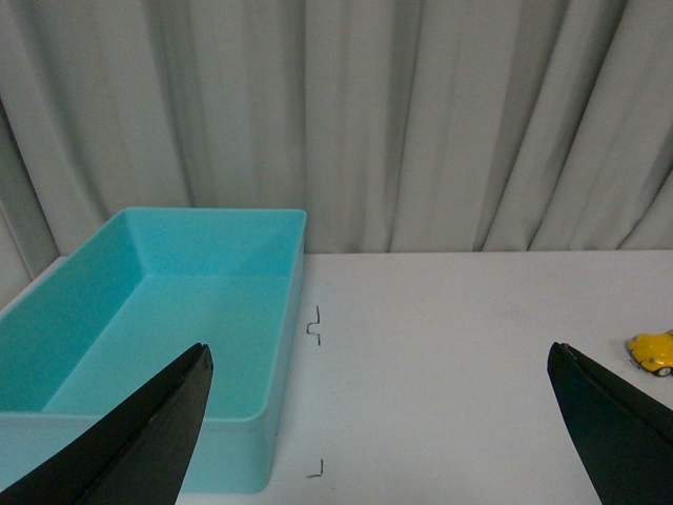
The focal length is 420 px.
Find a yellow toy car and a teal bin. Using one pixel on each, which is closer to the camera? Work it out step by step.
Yellow toy car: pixel (650, 351), depth ≈ 42.6 cm
Teal bin: pixel (164, 281), depth ≈ 56.7 cm
Compare the depths: 42.6 < 56.7
Answer: yellow toy car
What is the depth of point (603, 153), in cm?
51.4
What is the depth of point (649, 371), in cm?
43.8
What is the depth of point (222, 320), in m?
0.50
